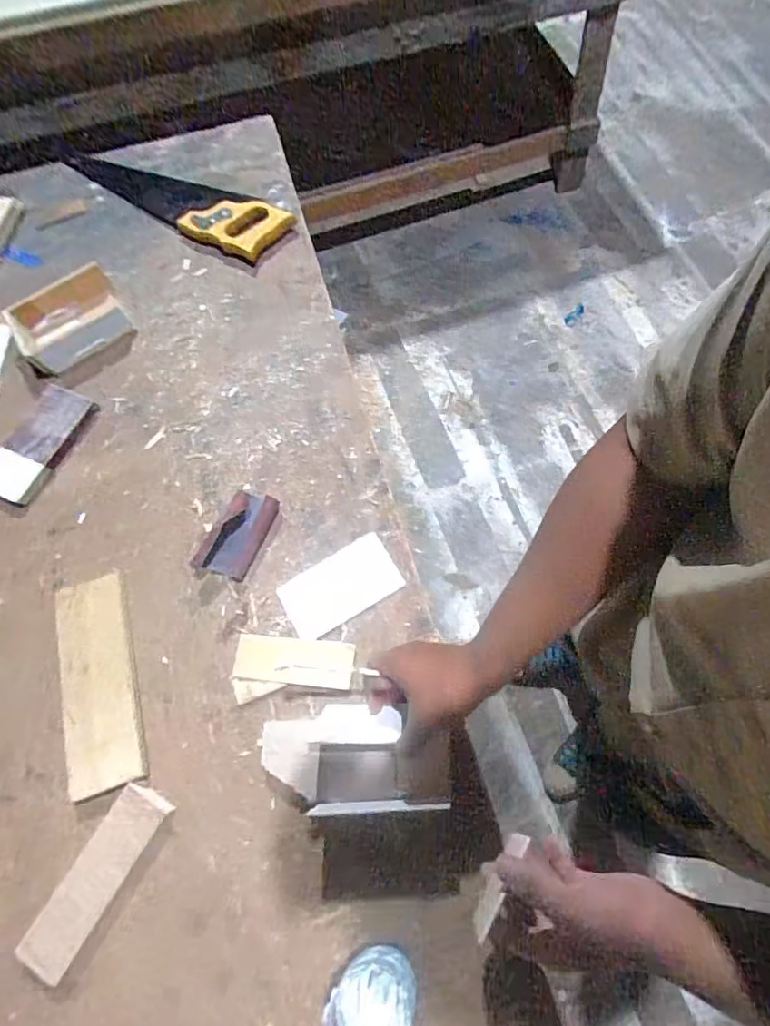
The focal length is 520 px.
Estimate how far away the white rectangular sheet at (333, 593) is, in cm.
59.3
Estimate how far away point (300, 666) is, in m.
0.559
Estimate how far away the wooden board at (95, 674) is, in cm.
55.7
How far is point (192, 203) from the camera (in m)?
0.776
